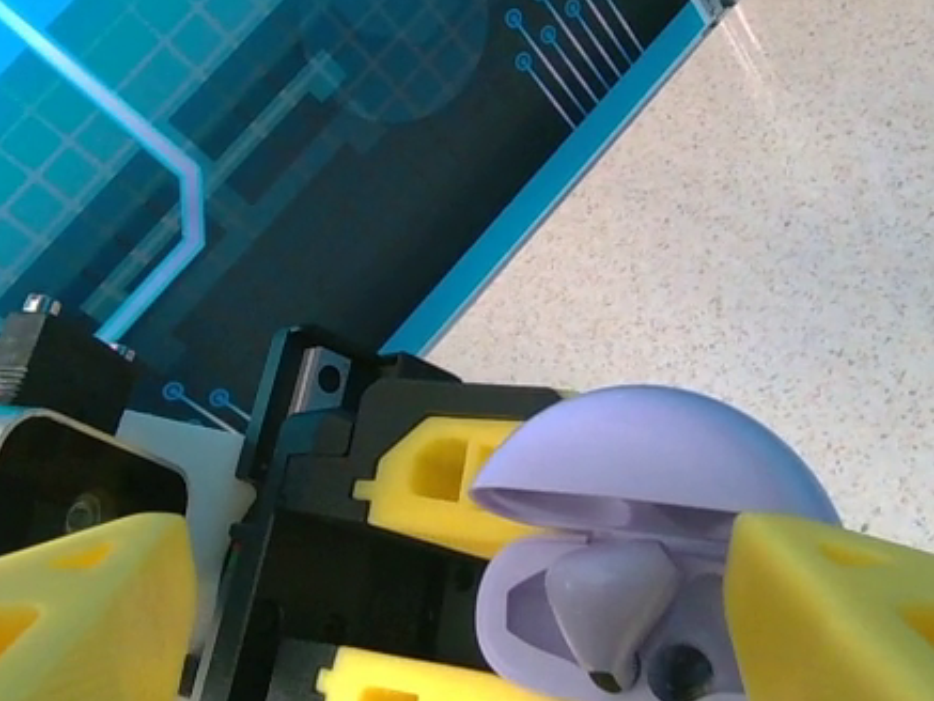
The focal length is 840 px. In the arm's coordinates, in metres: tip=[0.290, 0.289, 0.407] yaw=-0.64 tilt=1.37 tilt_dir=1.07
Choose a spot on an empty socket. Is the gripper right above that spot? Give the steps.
Empty socket: at (682, 670)
Where the gripper would land: (574, 640)
Offset right in the image ≈ 0.009 m
Offset up in the image ≈ -0.002 m
Image right, in the arm's axes = (cos(yaw), sin(yaw)) = (cos(-0.64), sin(-0.64)) = (0.802, -0.597)
Image up, in the arm's axes = (-sin(yaw), cos(yaw)) = (0.597, 0.802)
Move = offset right × image right + offset up × image up = 0.009 × (0.802, -0.597) + (-0.002) × (0.597, 0.802) = (0.006, -0.007) m
Goal = tip + move = (0.290, 0.289) + (0.006, -0.007) = (0.296, 0.282) m
Length of the move = √(0.006² + (-0.007)²) = 0.009 m
Lined up (within 0.02 m)? 0.009 < 0.02, so yes
